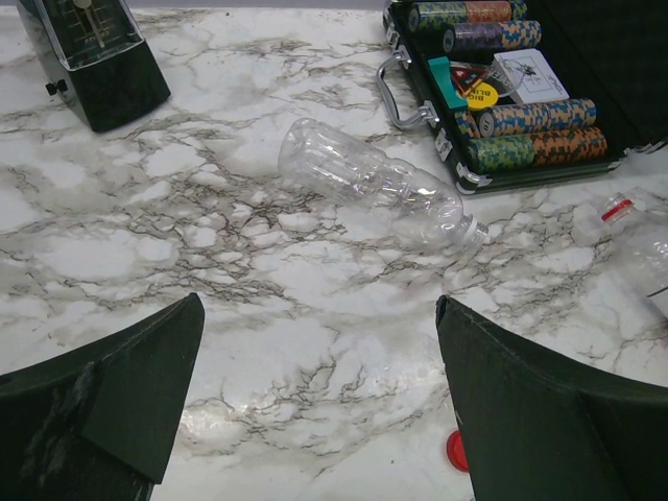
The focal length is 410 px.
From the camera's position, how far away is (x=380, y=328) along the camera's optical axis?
368 millimetres

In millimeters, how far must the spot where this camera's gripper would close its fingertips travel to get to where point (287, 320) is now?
218

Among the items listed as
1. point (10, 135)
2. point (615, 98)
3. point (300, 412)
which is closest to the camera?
point (300, 412)

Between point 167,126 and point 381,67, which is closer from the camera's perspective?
point 167,126

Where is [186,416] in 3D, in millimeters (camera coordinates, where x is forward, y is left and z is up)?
(316, 117, -126)

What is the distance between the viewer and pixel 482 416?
105mm

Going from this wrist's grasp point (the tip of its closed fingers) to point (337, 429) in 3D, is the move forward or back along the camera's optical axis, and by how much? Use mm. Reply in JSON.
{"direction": "forward", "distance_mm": 177}

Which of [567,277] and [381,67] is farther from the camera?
[381,67]

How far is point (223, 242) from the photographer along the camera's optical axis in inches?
15.21

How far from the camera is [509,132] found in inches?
17.79

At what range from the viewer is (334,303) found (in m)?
0.37

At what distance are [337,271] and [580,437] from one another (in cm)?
32.7

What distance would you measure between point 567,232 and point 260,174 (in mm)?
338

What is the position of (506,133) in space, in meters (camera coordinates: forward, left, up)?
(0.452, -0.189, 0.136)

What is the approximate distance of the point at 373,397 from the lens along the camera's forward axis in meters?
0.34

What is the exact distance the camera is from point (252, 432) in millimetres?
317

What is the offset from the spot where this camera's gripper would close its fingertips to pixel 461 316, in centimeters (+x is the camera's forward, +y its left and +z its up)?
(-2.7, -4.4, 0.0)

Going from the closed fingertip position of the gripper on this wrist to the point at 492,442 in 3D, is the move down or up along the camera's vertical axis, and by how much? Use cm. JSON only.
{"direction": "down", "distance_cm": 2.7}

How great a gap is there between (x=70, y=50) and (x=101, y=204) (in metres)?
0.14

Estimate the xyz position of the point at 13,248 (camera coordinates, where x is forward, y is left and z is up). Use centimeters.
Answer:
(35.7, 28.6, 0.6)

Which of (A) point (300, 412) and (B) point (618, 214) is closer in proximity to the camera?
(A) point (300, 412)

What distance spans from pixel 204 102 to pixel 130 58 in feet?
0.28

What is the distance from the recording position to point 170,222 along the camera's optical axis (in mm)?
388

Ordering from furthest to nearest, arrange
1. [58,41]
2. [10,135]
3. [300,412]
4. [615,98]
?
1. [615,98]
2. [10,135]
3. [58,41]
4. [300,412]

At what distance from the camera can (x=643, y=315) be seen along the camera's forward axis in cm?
40.8

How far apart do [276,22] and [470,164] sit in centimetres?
33.0

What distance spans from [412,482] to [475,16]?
21.72 inches
